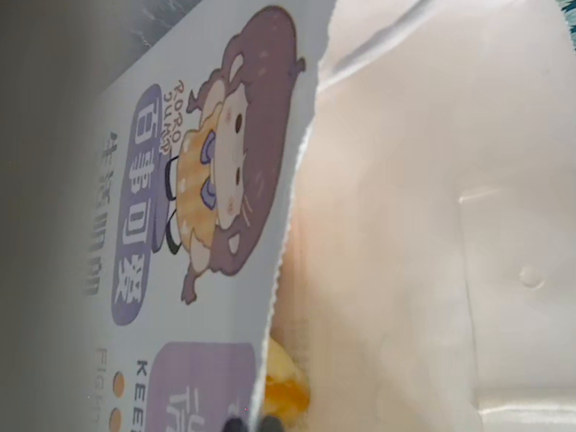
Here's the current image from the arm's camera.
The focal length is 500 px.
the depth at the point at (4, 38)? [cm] That's 33.0 cm.
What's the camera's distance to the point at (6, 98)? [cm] I'd estimate 32.4 cm.
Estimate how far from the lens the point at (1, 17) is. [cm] That's 33.1 cm.
